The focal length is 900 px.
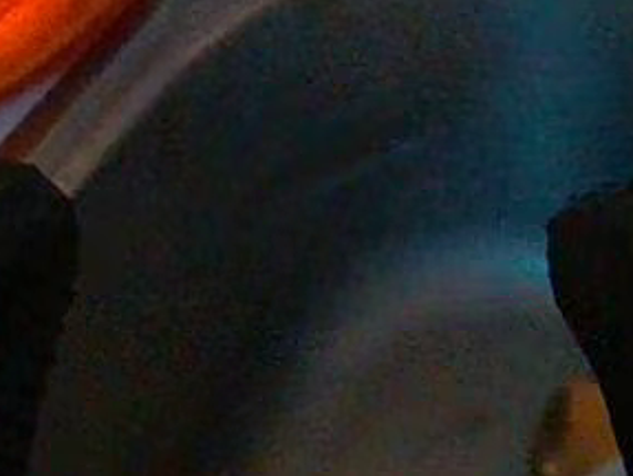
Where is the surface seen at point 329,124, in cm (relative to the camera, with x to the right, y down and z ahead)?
(0.5, -4.4, 34.0)

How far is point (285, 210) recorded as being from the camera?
344 mm

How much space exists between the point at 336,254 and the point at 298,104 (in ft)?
0.24

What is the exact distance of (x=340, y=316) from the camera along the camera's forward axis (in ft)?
1.26

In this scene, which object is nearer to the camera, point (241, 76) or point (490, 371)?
point (241, 76)

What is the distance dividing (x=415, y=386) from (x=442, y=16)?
156 millimetres

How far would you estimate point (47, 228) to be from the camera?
0.09m

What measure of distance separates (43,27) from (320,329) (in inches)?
6.57

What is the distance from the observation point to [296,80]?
326 mm

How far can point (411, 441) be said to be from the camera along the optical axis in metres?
0.37

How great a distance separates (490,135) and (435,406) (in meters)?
0.12

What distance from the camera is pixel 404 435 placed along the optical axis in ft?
1.23

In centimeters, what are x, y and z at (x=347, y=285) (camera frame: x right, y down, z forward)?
(1.2, 1.9, 38.3)

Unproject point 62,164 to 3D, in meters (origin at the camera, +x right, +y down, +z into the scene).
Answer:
(-0.078, -0.023, 0.266)

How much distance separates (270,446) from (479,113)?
156 mm

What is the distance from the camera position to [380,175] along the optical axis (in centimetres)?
36.4

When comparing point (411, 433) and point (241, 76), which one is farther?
point (411, 433)

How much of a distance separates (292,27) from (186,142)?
0.199 feet

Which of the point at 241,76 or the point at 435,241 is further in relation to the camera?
the point at 435,241

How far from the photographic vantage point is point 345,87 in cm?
33.7

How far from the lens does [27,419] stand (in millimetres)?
82
